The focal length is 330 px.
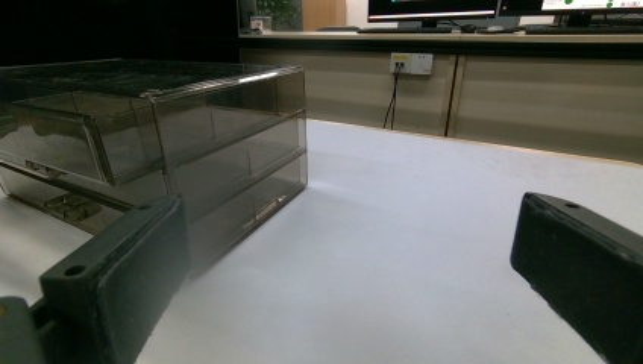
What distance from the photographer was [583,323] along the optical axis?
66 millimetres

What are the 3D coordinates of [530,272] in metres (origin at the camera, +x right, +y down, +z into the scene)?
(0.051, 0.022, 0.079)

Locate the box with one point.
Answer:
[166, 137]

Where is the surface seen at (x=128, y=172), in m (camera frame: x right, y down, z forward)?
(-0.118, -0.006, 0.201)

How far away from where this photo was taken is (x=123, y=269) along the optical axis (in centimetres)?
5.3

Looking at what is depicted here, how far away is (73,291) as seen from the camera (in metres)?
0.046

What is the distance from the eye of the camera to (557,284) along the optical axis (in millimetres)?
72

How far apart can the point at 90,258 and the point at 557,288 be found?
91mm

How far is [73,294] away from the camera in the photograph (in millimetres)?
46

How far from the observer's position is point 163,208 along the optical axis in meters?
0.070

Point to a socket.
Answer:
[405, 62]

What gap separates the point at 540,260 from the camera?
0.251 feet

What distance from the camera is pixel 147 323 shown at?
0.063 m
